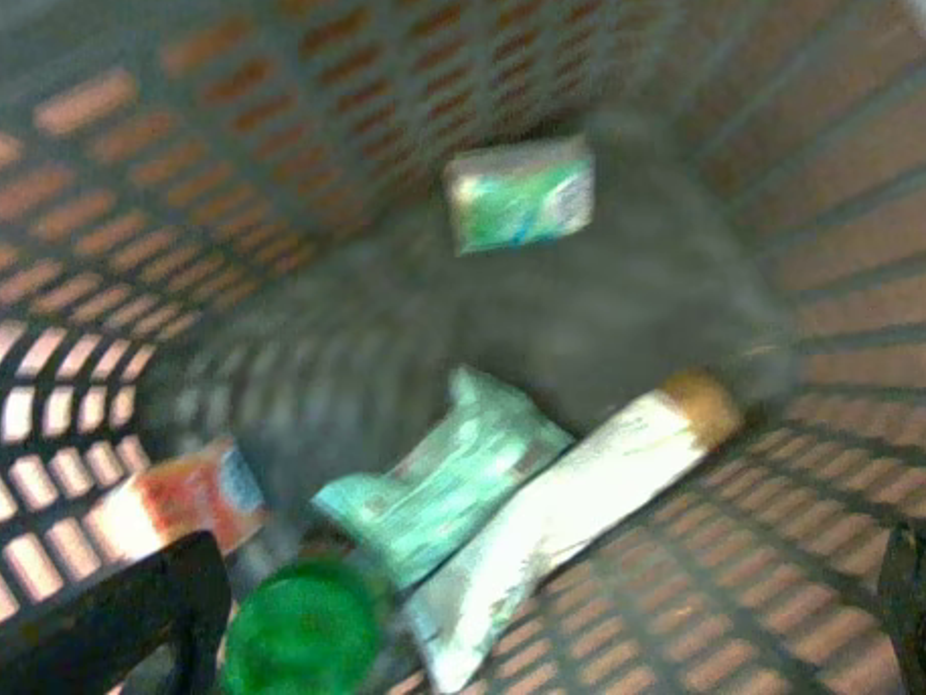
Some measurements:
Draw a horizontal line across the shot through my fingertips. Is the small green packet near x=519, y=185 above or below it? Above.
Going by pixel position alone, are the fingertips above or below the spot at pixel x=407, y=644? Above.
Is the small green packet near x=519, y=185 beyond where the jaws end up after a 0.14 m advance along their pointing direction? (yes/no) Yes.
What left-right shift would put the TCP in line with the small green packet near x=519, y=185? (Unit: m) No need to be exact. 0.02 m to the left.
